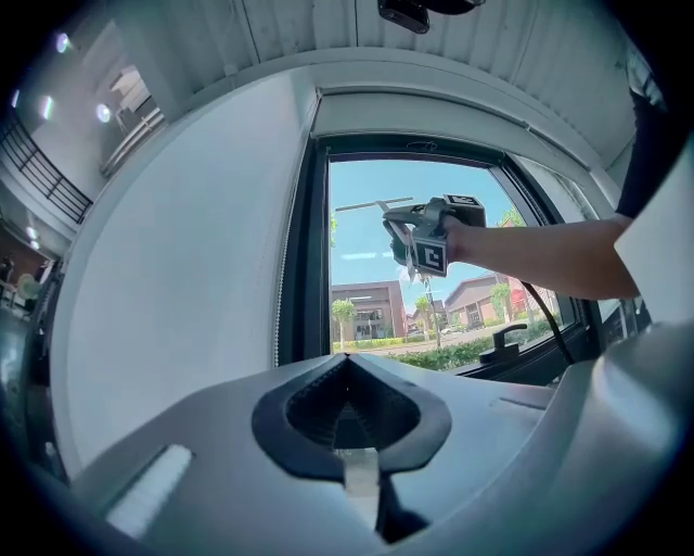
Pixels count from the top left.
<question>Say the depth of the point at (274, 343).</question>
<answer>Roughly 22 cm from the viewpoint.</answer>
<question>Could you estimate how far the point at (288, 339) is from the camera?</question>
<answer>Its depth is about 23 cm.</answer>
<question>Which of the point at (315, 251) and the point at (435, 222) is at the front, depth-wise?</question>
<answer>The point at (435, 222) is nearer the lens.</answer>
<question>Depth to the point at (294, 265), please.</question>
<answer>It's about 28 cm away.</answer>
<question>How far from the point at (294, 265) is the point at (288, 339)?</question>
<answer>Looks like 12 cm.</answer>
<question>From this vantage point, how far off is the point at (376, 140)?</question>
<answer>The camera is 47 cm from the point at (376, 140).</answer>
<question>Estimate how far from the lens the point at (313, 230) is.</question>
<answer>About 34 cm from the camera.</answer>
